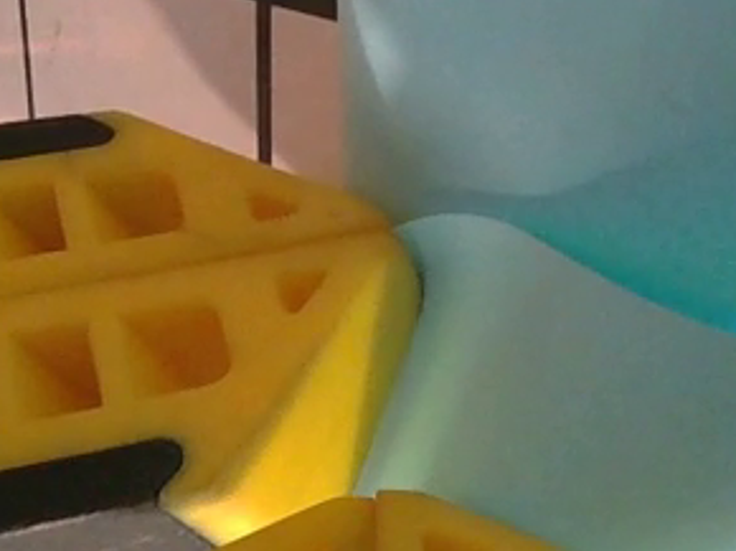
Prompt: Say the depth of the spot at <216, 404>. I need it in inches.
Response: About 3.8 inches

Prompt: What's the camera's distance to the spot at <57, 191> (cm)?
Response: About 11.4 centimetres

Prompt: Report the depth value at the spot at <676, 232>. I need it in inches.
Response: About 3.5 inches

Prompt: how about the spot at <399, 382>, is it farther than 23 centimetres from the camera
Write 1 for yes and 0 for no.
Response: 0

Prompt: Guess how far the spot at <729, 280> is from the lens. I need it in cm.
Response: About 8.6 centimetres

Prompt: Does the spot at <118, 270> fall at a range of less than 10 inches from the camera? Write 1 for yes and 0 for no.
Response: 1

